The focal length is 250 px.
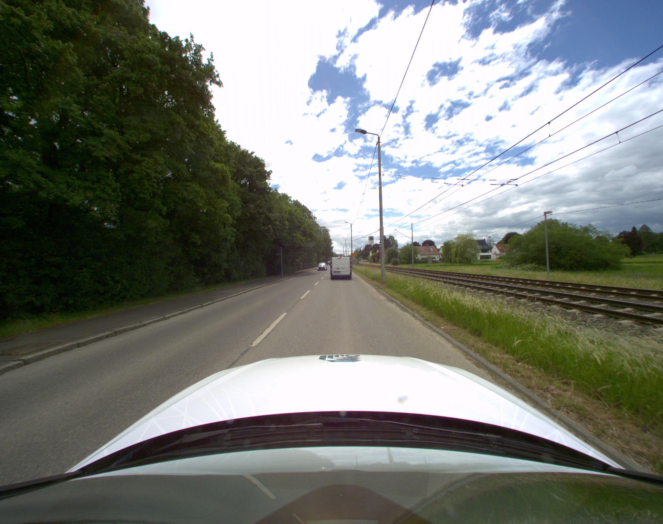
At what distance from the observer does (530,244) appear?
141 feet

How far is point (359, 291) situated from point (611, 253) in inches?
1921

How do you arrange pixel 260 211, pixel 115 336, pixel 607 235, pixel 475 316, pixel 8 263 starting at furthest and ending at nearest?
1. pixel 607 235
2. pixel 260 211
3. pixel 8 263
4. pixel 115 336
5. pixel 475 316

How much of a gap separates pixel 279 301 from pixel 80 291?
813 cm

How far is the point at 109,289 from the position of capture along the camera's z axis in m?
10.6

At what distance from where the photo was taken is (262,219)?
2011 cm

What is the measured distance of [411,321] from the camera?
6390mm

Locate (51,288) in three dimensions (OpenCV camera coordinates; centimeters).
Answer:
(-1015, 99, 885)

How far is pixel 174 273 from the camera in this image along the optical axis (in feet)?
48.4

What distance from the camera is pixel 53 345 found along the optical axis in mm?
4921

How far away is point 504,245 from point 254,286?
152ft

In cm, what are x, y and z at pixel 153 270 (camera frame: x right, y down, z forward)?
(-918, 48, 1248)

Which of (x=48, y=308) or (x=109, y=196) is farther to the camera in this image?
(x=48, y=308)

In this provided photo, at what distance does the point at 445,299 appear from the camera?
5.98 meters

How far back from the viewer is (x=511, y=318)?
15.2 ft

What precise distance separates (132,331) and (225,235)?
33.7ft

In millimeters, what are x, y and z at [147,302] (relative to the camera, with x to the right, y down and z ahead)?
(-8352, 1835, 11013)

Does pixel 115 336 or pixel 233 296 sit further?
pixel 233 296

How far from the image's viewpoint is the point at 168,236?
11746 millimetres

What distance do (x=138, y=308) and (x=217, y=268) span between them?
10.2 meters

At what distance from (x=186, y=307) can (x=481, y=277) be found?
20610mm

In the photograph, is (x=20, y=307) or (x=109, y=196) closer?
(x=109, y=196)

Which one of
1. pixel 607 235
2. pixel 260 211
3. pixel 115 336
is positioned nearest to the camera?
pixel 115 336
